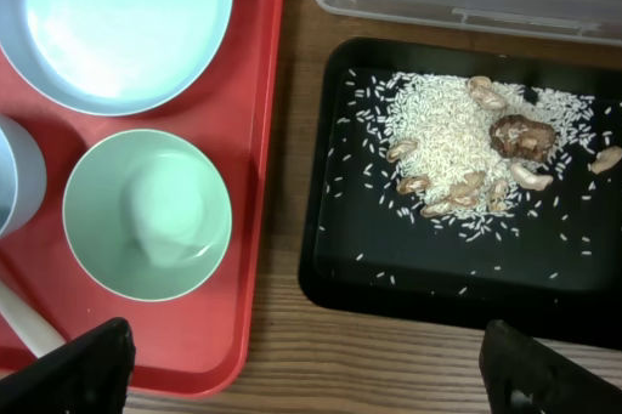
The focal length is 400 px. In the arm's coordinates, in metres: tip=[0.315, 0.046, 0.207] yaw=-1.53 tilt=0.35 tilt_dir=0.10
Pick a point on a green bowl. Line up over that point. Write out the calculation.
Green bowl: pixel (146, 196)
Going straight down, the gripper lands at: (312, 219)
Offset right in the picture ≈ -0.132 m
Offset up in the picture ≈ 0.015 m
Picture right, in the arm's axes = (cos(yaw), sin(yaw)) = (cos(-1.53), sin(-1.53)) = (0.041, -0.999)
Picture up, in the arm's axes = (-sin(yaw), cos(yaw)) = (0.999, 0.041)
Move = offset right × picture right + offset up × picture up = -0.132 × (0.041, -0.999) + 0.015 × (0.999, 0.041) = (0.010, 0.132) m
Goal = tip + move = (0.315, 0.046) + (0.010, 0.132) = (0.325, 0.178) m
Distance to move = √(0.010² + 0.132²) = 0.132 m
Lined up already (within 0.02 m)? 0.132 ≥ 0.02, so no
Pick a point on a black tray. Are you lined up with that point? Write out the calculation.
Black tray: pixel (616, 304)
Going straight down, the gripper lands at: (312, 219)
Offset right in the picture ≈ 0.236 m
Offset up in the picture ≈ -0.064 m
Picture right, in the arm's axes = (cos(yaw), sin(yaw)) = (cos(-1.53), sin(-1.53)) = (0.041, -0.999)
Picture up, in the arm's axes = (-sin(yaw), cos(yaw)) = (0.999, 0.041)
Move = offset right × picture right + offset up × picture up = 0.236 × (0.041, -0.999) + (-0.064) × (0.999, 0.041) = (-0.054, -0.238) m
Goal = tip + move = (0.315, 0.046) + (-0.054, -0.238) = (0.261, -0.192) m
Distance to move = √((-0.054)² + (-0.238)²) = 0.244 m
Lined up (within 0.02 m)? 0.244 ≥ 0.02, so no
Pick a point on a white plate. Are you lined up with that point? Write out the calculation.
White plate: pixel (108, 39)
Going straight down, the gripper lands at: (312, 219)
Offset right in the picture ≈ -0.160 m
Offset up in the picture ≈ 0.137 m
Picture right, in the arm's axes = (cos(yaw), sin(yaw)) = (cos(-1.53), sin(-1.53)) = (0.041, -0.999)
Picture up, in the arm's axes = (-sin(yaw), cos(yaw)) = (0.999, 0.041)
Move = offset right × picture right + offset up × picture up = -0.160 × (0.041, -0.999) + 0.137 × (0.999, 0.041) = (0.130, 0.165) m
Goal = tip + move = (0.315, 0.046) + (0.130, 0.165) = (0.445, 0.211) m
Distance to move = √(0.130² + 0.165²) = 0.210 m
Lined up (within 0.02 m)? 0.210 ≥ 0.02, so no
